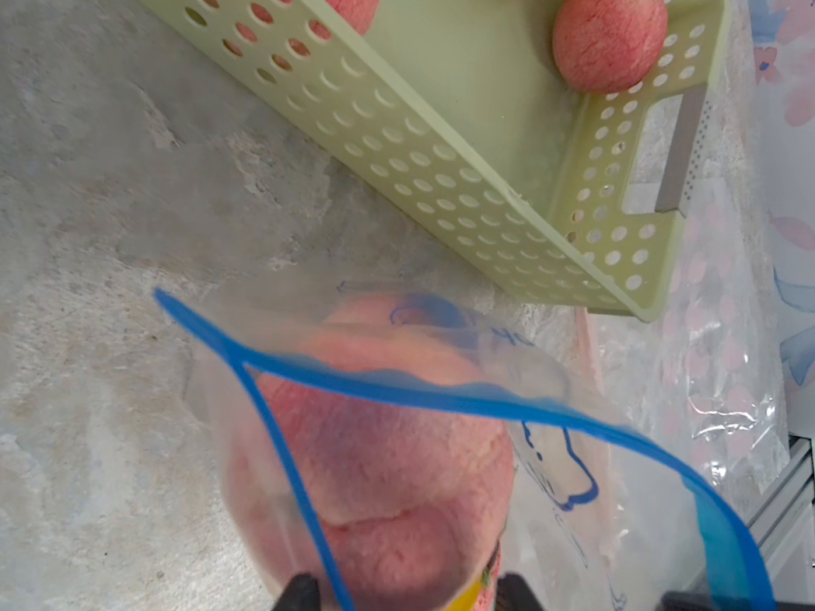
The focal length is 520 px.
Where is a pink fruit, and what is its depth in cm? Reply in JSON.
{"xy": [615, 15], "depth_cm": 30.1}
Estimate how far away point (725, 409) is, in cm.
48.4
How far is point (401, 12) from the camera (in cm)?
27.0
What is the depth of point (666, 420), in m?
0.422
